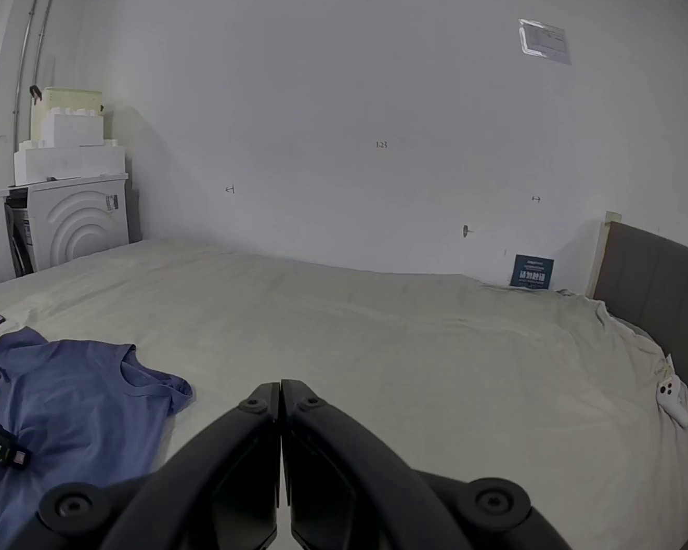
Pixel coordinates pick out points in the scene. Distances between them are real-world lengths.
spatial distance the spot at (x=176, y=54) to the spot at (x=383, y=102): 1053 mm
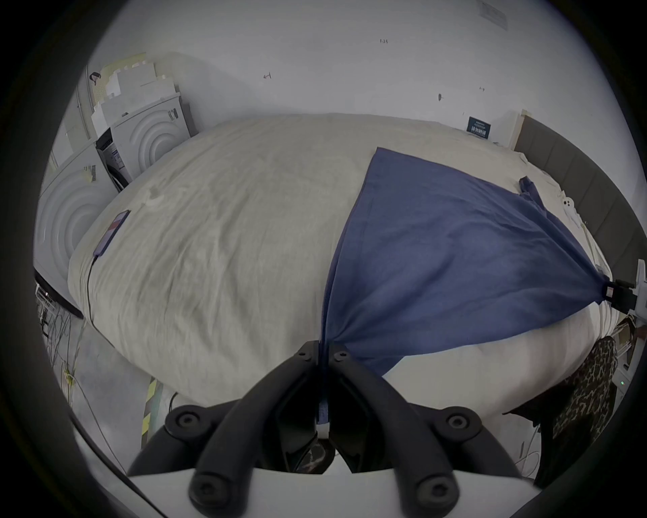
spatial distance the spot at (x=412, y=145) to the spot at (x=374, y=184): 311 mm
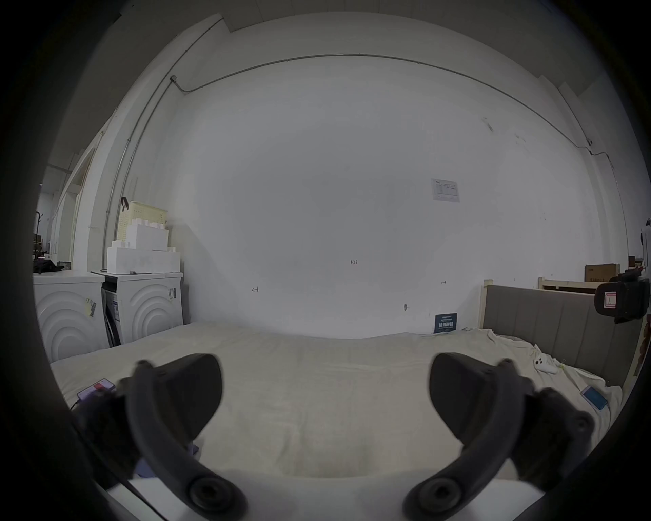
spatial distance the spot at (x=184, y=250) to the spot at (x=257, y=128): 1159 mm
